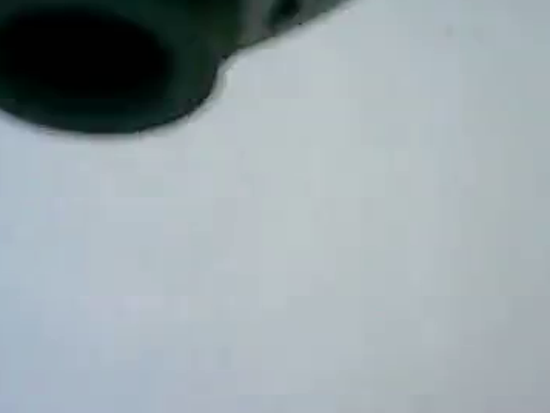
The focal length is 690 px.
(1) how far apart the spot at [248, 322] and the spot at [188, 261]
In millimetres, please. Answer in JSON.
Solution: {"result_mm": 30}
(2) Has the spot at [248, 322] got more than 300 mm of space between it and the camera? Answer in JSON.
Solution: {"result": false}
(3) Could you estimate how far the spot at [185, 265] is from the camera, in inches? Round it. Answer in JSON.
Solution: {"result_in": 10}
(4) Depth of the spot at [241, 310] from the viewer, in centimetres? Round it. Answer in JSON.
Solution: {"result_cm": 24}
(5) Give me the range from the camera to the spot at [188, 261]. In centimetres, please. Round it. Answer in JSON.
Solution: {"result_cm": 24}
